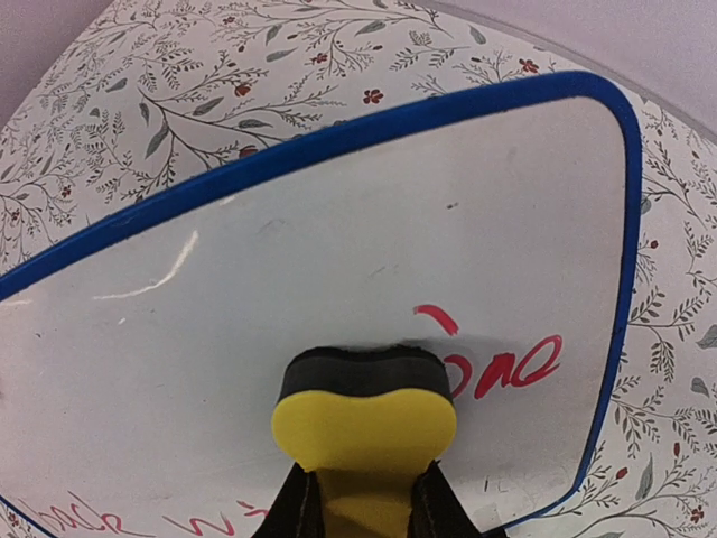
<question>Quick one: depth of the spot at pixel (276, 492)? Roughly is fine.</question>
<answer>11 cm.</answer>
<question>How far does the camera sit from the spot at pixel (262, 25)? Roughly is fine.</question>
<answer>33 cm.</answer>
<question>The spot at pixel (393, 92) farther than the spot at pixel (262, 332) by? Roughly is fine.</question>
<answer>20 cm.</answer>
